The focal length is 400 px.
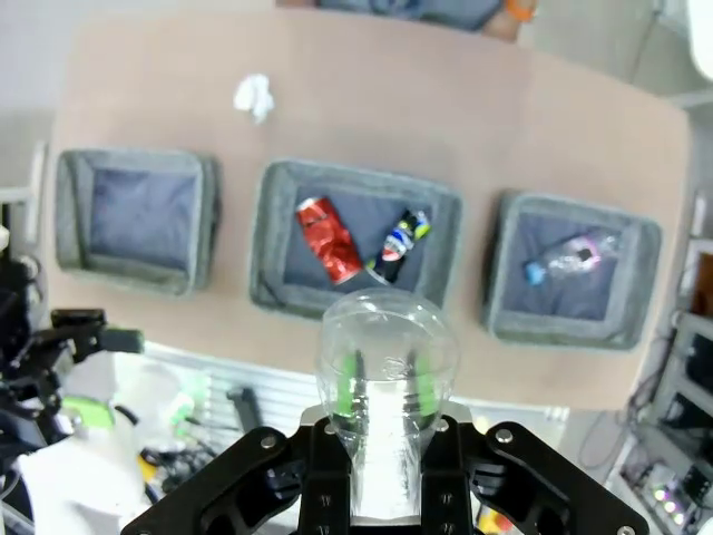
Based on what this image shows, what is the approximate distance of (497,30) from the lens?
568 millimetres

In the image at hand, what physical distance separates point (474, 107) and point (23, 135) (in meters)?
2.130

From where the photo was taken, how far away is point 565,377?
657 millimetres

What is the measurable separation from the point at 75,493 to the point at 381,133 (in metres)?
0.746

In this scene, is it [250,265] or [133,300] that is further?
[133,300]

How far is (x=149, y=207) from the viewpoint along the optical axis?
0.626m

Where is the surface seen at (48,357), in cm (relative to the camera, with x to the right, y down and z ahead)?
(-24.3, 6.3, 25.6)

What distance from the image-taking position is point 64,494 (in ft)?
1.515

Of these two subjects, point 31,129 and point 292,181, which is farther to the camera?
point 31,129

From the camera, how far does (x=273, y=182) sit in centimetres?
59.2

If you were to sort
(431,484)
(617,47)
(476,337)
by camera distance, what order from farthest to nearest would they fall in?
(617,47) → (476,337) → (431,484)

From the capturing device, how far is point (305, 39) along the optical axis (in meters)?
0.567

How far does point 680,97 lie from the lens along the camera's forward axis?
4.000 feet

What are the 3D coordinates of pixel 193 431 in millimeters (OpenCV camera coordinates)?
(-364, 347, 832)

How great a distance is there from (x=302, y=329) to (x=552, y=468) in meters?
0.585

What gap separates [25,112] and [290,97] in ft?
6.232

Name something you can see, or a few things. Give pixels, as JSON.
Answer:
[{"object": "clear plastic cup", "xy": [384, 369]}]

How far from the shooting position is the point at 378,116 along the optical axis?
1.928ft
